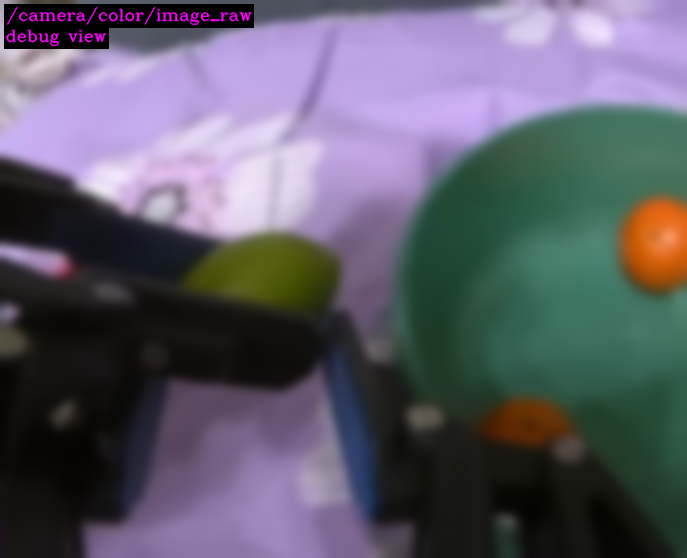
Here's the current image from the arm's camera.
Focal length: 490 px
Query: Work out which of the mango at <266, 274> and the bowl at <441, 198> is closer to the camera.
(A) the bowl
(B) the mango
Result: B
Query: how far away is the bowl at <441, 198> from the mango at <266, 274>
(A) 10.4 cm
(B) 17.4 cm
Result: A
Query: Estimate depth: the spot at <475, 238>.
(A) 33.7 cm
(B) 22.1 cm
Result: B
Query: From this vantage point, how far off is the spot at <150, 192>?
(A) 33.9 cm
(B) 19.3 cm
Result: A
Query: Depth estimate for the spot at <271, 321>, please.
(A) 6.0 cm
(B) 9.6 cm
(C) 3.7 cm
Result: B
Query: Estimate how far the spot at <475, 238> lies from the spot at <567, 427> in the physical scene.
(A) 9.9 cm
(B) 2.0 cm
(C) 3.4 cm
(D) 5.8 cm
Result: A
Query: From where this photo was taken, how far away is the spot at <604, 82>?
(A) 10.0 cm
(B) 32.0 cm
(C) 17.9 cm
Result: B
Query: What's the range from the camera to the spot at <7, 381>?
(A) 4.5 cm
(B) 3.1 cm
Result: A
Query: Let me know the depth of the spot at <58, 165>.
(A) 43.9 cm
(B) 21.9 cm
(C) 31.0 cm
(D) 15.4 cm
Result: A
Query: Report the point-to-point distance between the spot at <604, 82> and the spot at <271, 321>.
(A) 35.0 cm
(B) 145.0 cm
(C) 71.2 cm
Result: A
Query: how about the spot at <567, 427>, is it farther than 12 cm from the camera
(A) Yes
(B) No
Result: A
